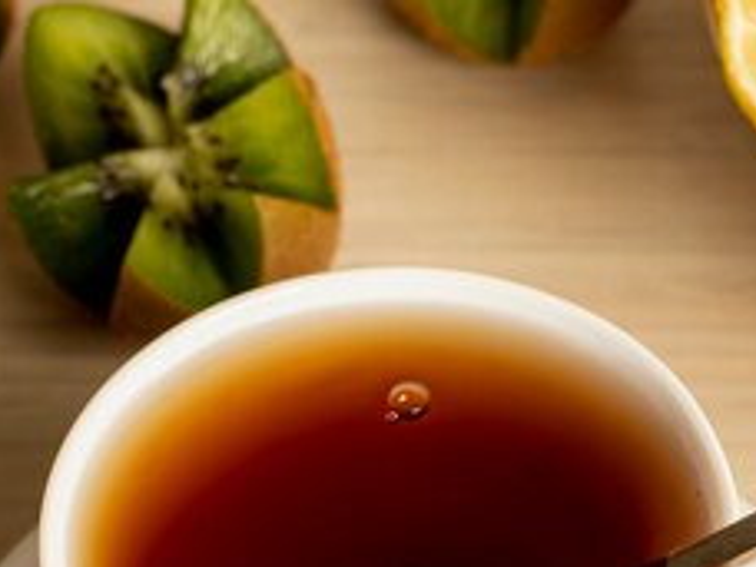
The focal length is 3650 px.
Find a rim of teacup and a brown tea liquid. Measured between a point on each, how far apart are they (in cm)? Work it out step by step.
Rim of teacup: at (363, 306), depth ≈ 48.6 cm
Brown tea liquid: at (379, 512), depth ≈ 50.0 cm
Gap in the image plane ≈ 2.7 cm
Depth gap = 50.0 − 48.6 = 1.4 cm
Straight-line distance = √(gap in the image plane² + depth gap²) = √(2.7² + 1.4²) = 3.0 cm
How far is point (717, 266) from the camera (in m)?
0.579
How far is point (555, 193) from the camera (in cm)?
58.8
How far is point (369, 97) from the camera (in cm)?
59.9
